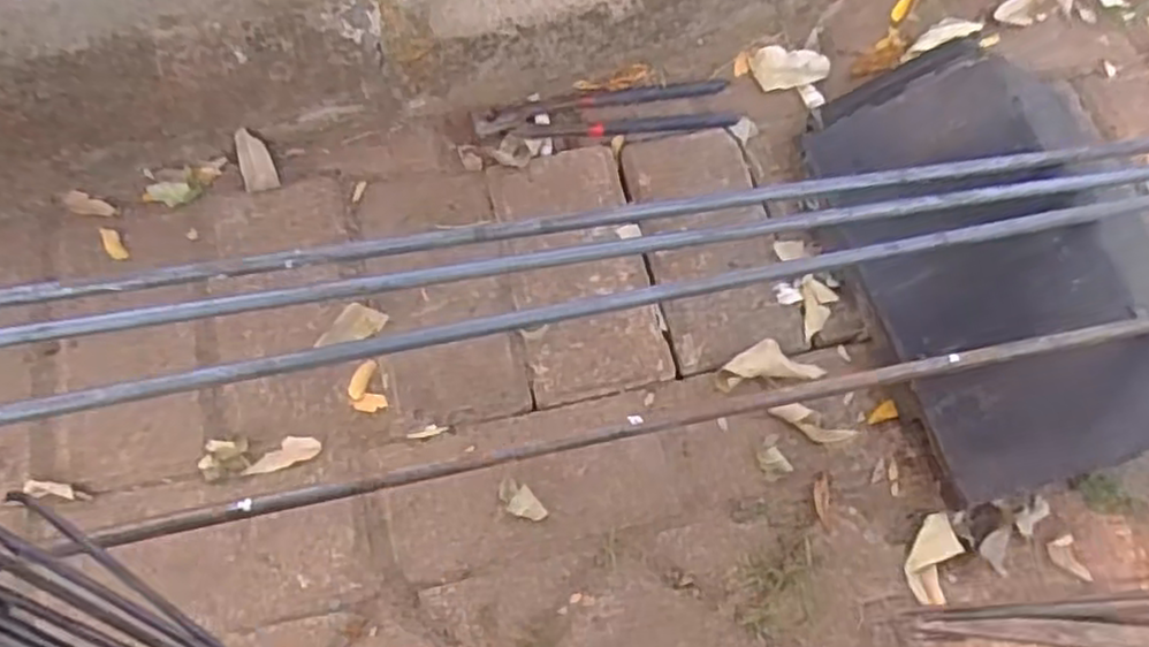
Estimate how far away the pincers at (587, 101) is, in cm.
67.8
